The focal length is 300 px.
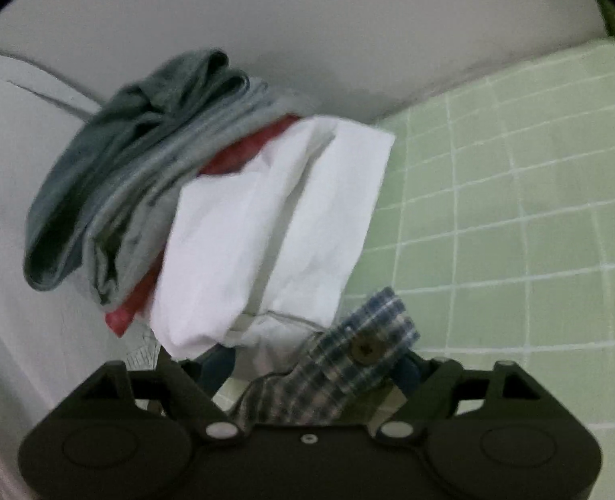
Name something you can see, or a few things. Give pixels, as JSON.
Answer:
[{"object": "pale green grid-patterned sheet", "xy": [506, 216]}, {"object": "white garment", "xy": [273, 241]}]

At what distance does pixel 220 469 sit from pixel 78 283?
0.40 meters

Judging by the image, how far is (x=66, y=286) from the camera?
0.29 metres

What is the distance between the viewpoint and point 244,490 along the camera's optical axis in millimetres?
36

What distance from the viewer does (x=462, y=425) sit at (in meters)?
0.05

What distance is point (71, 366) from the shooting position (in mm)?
275

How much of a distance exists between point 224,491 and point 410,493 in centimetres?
3.1

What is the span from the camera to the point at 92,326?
311 millimetres

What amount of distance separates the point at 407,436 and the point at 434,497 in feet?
0.06

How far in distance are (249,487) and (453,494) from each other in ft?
0.11

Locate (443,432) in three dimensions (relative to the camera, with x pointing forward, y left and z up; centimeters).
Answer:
(4.8, -2.8, -3.7)

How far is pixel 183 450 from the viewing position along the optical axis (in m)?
0.04

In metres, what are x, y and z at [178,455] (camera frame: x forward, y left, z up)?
(0.042, 0.025, -0.038)

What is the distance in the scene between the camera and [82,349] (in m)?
0.29

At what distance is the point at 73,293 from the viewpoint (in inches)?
11.82
